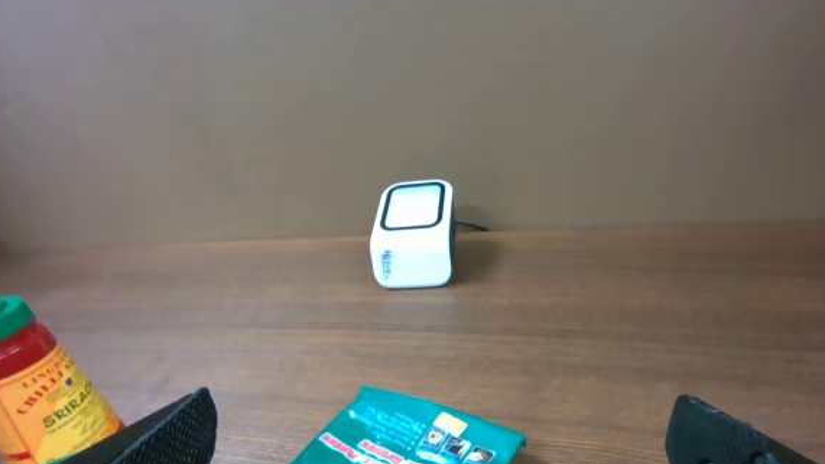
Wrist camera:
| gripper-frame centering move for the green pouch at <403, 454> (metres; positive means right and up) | [-0.03, -0.17] |
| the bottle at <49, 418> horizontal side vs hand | left |
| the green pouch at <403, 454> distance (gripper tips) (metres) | 0.23 |
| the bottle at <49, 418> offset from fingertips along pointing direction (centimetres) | 13 |
